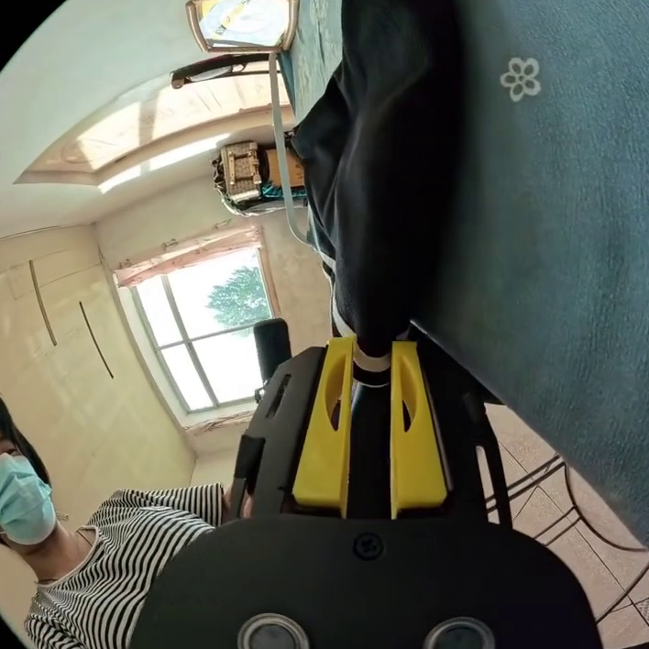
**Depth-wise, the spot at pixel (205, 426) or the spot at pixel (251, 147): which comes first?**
the spot at pixel (251, 147)

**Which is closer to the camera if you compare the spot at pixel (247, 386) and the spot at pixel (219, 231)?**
the spot at pixel (219, 231)

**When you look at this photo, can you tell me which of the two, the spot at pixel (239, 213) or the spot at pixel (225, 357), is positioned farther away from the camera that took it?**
the spot at pixel (225, 357)

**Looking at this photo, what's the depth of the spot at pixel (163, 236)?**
3.66 m

